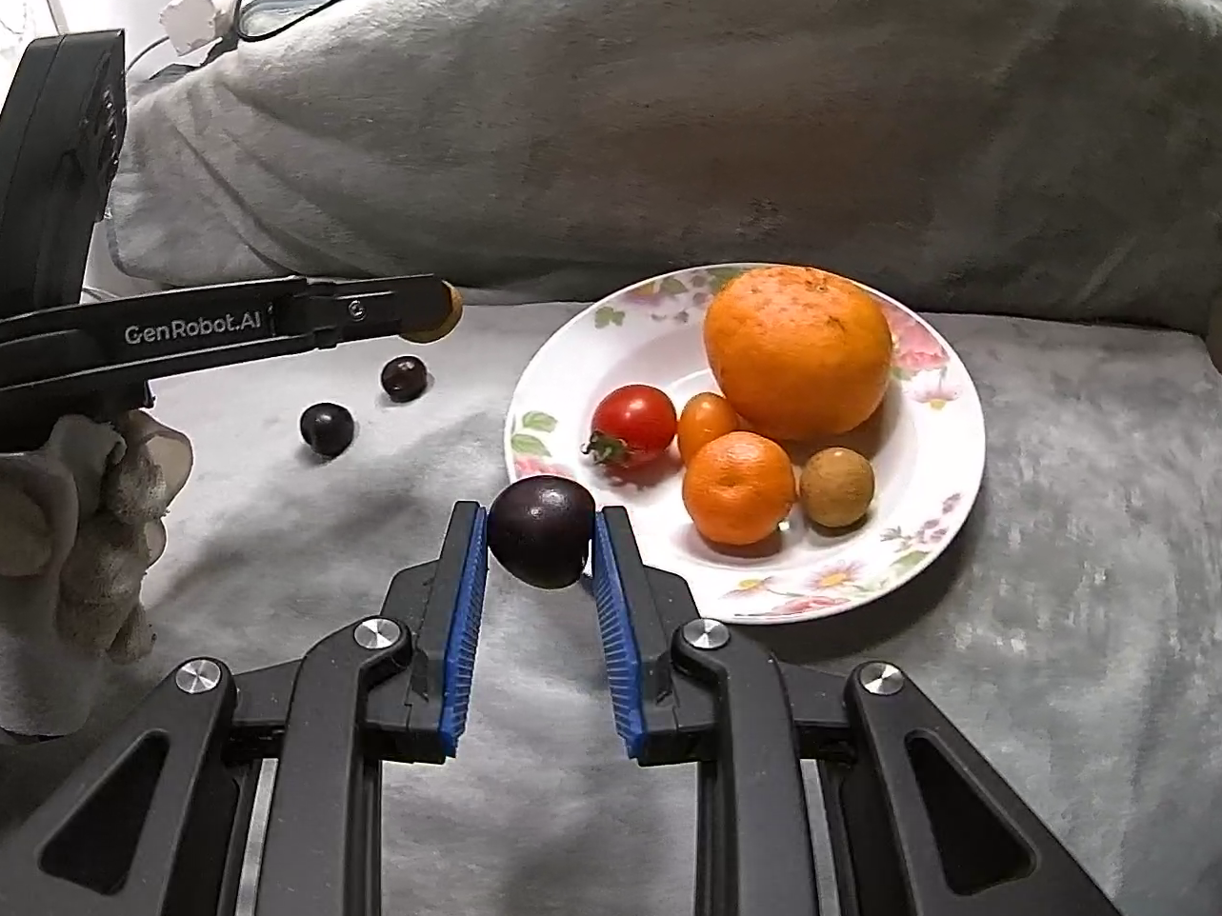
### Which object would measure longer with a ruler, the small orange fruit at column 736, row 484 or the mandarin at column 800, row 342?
mandarin

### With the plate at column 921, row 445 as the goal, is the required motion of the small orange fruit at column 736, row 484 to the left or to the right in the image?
right

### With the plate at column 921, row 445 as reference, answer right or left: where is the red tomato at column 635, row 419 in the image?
left

